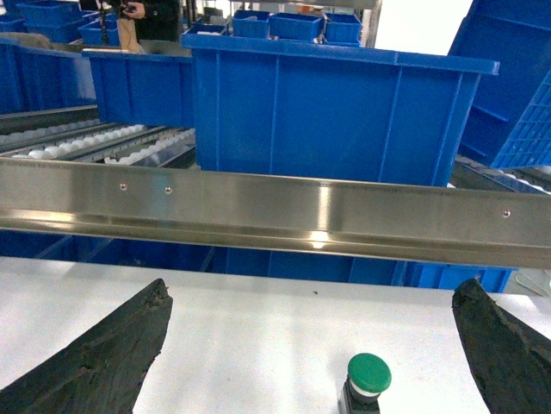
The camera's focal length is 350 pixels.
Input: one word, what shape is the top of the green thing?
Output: round
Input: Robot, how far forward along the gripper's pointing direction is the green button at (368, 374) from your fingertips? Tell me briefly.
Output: 109 mm in the pointing direction.
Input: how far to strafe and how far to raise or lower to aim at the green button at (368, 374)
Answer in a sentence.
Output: Translate 63 mm to the right and 194 mm down.
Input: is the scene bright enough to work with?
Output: Yes, it's brightly and fairly evenly lit.
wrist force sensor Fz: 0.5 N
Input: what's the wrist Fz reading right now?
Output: 0.5 N
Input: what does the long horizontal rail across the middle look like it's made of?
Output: bare shiny metal
